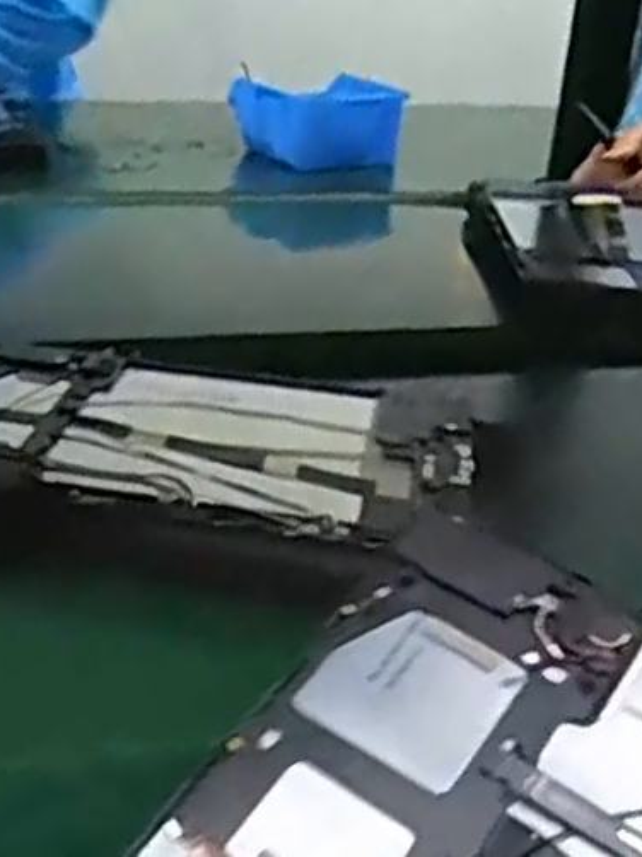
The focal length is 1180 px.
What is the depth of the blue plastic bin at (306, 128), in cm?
107.5
